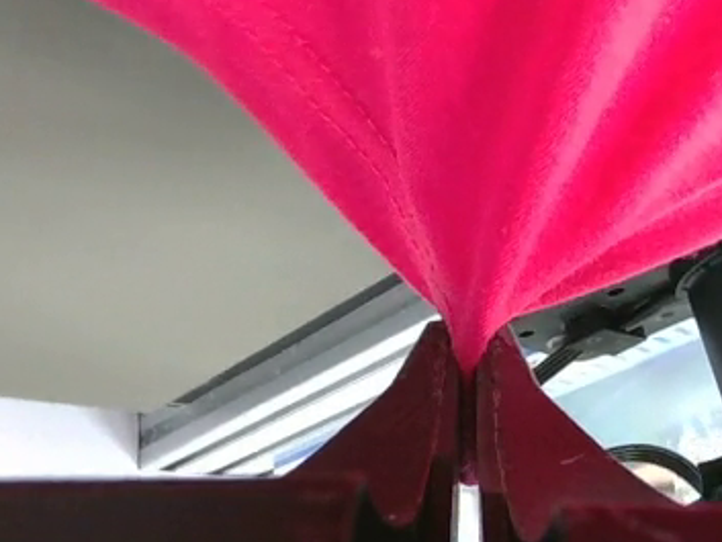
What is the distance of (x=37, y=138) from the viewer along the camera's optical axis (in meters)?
0.183

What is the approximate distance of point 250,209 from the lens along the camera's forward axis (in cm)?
22.0

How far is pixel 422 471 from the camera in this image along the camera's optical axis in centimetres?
8.1

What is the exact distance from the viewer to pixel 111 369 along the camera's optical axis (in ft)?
0.998

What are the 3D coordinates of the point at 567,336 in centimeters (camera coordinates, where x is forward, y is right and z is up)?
(31.3, 8.2, -2.6)

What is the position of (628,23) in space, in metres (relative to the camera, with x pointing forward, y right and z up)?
(0.119, 0.042, 0.039)

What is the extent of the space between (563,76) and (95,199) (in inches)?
5.08

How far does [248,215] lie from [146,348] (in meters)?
0.093

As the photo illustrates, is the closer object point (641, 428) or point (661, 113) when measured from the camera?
point (661, 113)

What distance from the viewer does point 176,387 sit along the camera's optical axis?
0.330m

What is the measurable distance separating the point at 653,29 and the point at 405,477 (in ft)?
0.272

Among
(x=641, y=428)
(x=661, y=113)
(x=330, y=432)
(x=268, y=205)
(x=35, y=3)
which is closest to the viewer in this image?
(x=661, y=113)

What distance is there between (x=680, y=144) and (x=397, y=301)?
0.576 feet

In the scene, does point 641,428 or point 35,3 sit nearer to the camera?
point 35,3

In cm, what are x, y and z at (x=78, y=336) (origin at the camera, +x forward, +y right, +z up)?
(27.7, -9.2, -2.1)

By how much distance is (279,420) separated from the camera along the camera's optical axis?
0.376m

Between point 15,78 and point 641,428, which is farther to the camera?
point 641,428

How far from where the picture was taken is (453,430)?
0.097m

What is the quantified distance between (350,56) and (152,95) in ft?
0.193

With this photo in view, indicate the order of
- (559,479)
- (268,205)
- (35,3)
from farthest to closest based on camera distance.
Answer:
1. (268,205)
2. (35,3)
3. (559,479)

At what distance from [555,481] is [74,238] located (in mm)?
175

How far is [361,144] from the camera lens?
0.462 ft

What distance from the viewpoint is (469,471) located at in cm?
11.1
